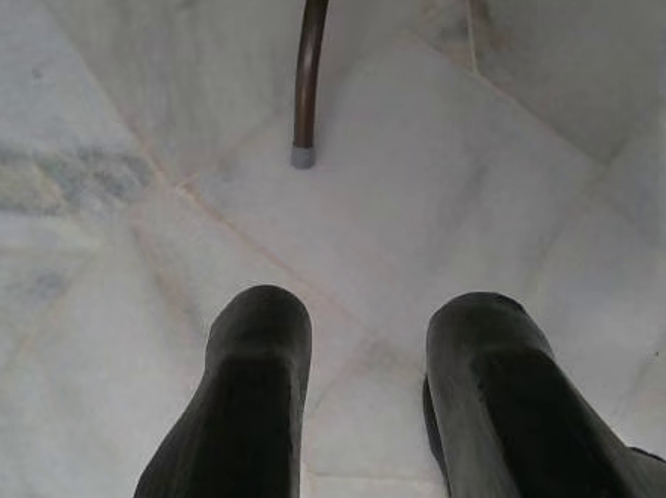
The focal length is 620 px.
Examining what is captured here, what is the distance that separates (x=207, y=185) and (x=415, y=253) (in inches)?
9.16

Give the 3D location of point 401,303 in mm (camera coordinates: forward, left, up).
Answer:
(640, -70, -57)

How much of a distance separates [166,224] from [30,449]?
29.0 cm

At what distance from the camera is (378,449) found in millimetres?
628

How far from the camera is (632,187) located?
631mm

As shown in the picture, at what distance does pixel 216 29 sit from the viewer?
69.9 cm

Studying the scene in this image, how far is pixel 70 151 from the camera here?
0.704 meters

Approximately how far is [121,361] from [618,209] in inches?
21.20

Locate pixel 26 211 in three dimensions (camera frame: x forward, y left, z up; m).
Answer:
(0.701, 0.343, 0.041)

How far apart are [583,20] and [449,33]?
0.444ft

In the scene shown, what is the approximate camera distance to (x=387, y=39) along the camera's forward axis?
67.5 centimetres

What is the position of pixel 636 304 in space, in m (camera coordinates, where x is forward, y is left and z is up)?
(0.617, -0.298, -0.056)

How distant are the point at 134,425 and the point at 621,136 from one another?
586mm

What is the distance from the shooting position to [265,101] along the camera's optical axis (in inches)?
26.82

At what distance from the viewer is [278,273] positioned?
2.155 ft

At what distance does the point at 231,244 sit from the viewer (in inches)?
26.22

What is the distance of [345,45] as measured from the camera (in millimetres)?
679

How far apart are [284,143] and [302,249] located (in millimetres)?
114
